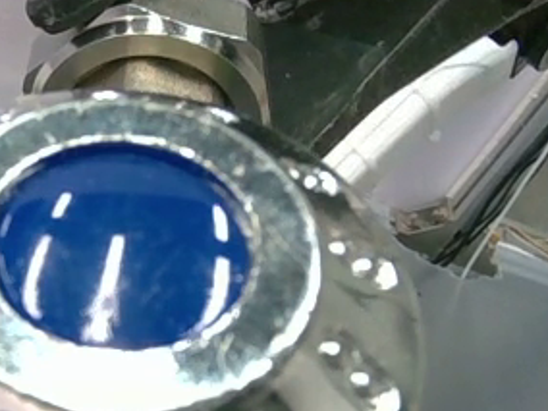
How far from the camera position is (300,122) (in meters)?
0.158

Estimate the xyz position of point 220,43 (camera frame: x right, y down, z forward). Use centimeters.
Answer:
(-0.8, -2.4, 12.9)

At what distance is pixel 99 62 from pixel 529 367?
2.378ft

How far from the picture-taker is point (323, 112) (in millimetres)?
159

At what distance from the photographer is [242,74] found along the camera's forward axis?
129 mm

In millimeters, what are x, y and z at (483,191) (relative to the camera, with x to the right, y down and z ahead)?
(186, -9, 816)

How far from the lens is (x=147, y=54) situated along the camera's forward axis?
126mm

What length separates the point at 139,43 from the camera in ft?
0.408

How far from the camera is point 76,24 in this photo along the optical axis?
0.419ft

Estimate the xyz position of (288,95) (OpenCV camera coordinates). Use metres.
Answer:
(0.002, -0.021, 0.166)

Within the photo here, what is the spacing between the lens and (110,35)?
124 mm

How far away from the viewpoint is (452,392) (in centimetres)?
72.2

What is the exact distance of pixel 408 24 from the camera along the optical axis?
0.170 metres
